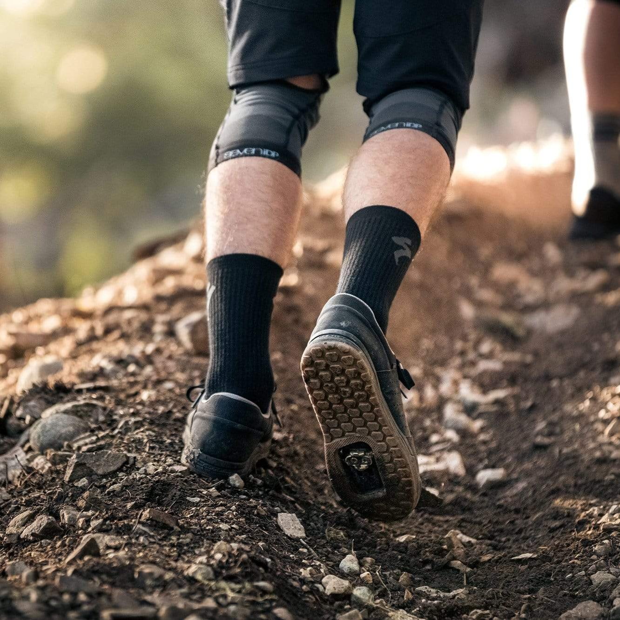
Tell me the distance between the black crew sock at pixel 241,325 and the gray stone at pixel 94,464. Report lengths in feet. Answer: 0.8 ft
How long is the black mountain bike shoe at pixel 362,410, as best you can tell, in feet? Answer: 0.8 ft
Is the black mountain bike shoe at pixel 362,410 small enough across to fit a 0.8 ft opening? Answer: yes
